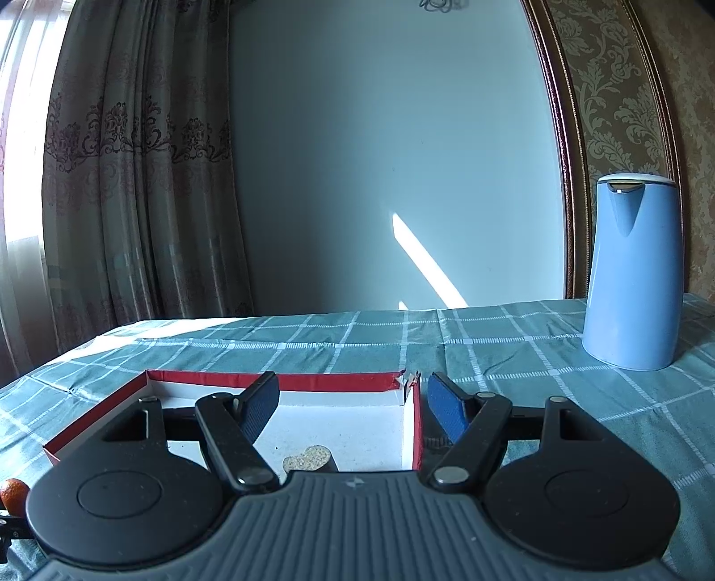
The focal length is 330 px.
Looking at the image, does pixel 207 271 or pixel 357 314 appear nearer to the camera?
pixel 357 314

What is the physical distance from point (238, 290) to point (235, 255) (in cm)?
14.7

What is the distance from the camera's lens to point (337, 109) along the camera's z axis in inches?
42.05

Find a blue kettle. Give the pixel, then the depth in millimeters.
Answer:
(635, 273), 278 millimeters

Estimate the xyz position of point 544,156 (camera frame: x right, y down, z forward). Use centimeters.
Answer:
(55.9, -41.5, 80.6)

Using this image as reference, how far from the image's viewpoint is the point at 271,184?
4.091 ft

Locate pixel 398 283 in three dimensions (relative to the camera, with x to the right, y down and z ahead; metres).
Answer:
(0.153, -0.048, 1.132)

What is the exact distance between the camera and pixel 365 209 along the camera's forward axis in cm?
111.7

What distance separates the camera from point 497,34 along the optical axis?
75.2 centimetres

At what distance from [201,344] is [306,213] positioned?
80.3cm

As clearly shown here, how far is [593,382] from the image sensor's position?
287mm

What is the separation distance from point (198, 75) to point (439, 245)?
1.19m

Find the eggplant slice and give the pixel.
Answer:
[307, 458]

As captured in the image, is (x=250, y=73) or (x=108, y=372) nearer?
(x=108, y=372)

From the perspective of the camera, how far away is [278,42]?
1082mm

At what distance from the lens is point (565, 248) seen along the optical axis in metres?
0.78

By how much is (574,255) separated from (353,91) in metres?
0.90

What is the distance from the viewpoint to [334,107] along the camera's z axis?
1072 millimetres

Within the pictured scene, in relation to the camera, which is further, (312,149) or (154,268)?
(312,149)
